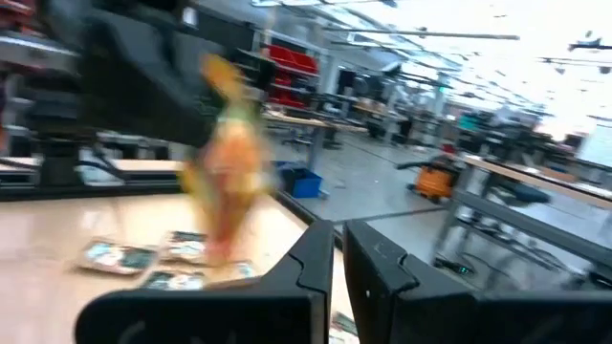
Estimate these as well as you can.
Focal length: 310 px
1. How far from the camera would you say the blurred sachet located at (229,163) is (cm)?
~13.1 centimetres
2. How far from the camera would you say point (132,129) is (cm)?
~16.3 centimetres
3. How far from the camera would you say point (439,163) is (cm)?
~363.1 centimetres
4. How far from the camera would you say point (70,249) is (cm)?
~36.4 centimetres
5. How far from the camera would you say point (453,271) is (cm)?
~228.2 centimetres
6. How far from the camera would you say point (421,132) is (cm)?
~528.2 centimetres
